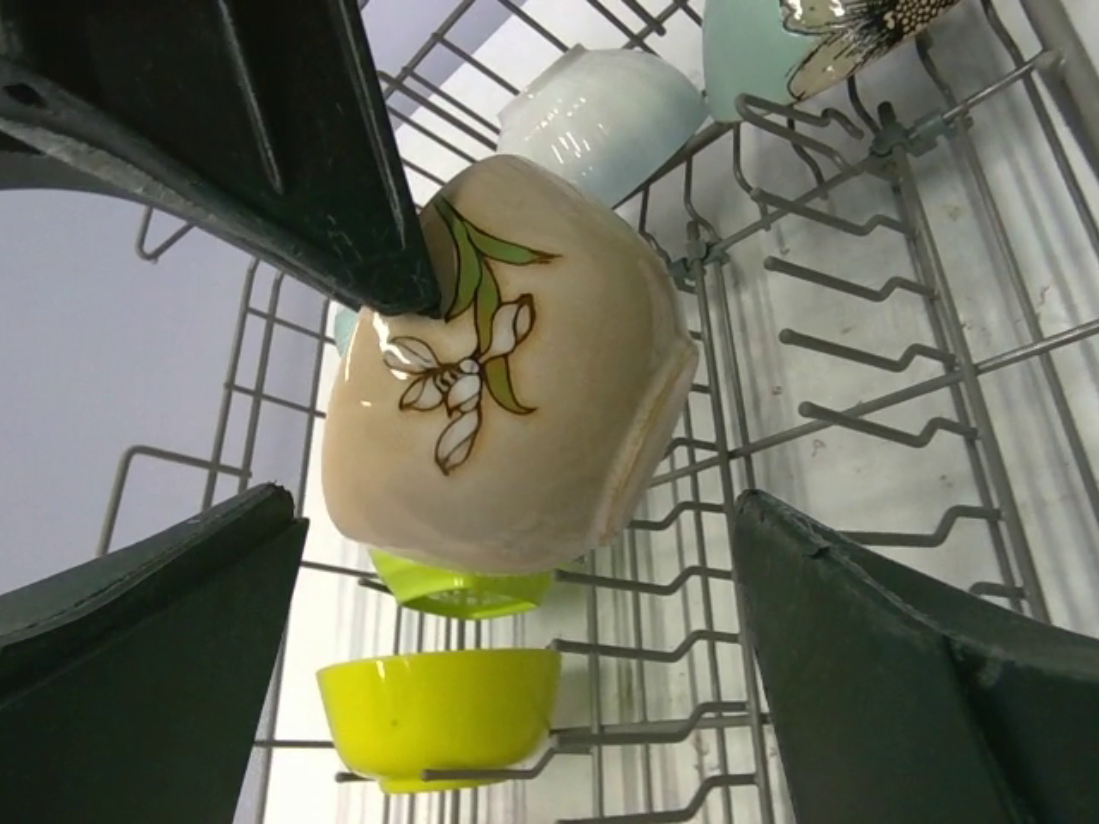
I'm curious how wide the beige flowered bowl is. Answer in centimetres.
7.5 centimetres.
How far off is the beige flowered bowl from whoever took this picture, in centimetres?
15.7 centimetres.
